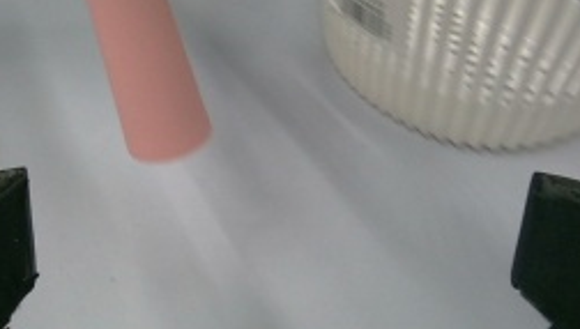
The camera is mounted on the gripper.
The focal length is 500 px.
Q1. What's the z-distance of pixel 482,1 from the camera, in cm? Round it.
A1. About 18cm

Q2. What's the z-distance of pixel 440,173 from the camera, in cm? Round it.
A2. About 23cm

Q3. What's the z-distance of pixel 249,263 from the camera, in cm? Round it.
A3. About 20cm

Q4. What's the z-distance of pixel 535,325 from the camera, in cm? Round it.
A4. About 18cm

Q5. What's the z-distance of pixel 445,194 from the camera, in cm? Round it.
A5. About 22cm

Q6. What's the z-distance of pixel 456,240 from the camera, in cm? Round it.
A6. About 21cm

